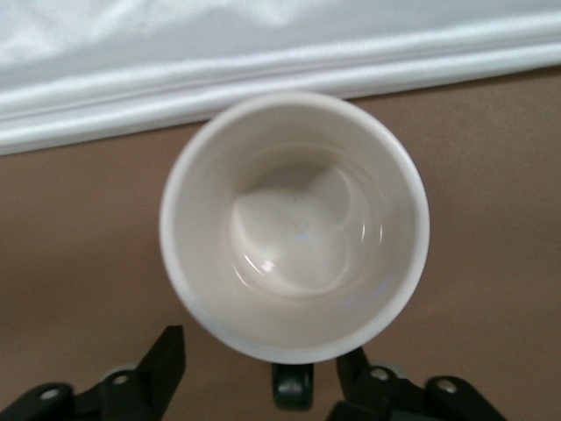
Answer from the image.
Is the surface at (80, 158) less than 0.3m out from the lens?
Yep.
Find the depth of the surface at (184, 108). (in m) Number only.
0.211
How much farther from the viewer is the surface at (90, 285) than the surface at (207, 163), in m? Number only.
0.062
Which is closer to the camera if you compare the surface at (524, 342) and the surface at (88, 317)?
surface at (524, 342)
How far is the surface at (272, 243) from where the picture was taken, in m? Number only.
0.203
